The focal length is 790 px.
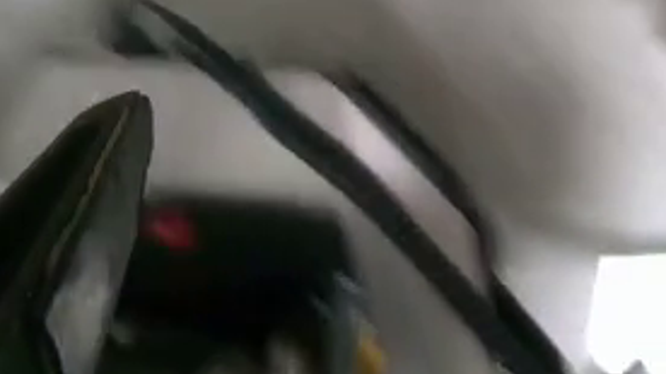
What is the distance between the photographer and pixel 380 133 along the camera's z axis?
0.547 metres

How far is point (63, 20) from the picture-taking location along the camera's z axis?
86.4 cm

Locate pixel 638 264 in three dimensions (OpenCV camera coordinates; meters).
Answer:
(0.288, 0.073, 0.731)

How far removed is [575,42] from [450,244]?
284 mm

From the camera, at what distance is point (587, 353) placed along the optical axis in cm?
76.1

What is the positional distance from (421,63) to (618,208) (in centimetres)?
23.4

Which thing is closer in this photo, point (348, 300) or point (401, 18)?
point (348, 300)

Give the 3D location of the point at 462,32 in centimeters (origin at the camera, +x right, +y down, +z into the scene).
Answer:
(12.3, -14.9, 74.1)

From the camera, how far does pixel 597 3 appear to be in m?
0.702

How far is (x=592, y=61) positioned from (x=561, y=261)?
0.195 m

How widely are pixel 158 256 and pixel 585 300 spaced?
40.9cm

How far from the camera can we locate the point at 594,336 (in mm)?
756

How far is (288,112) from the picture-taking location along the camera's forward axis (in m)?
0.531

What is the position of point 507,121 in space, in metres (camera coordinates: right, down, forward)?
(0.167, -0.063, 0.744)

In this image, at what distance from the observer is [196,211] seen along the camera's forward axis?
57.6cm

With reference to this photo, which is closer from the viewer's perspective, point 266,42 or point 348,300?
point 348,300

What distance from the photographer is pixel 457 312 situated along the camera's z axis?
545 mm

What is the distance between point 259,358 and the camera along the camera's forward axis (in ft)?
1.849

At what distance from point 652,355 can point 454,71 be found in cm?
33.3

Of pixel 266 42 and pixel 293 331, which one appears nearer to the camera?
pixel 293 331
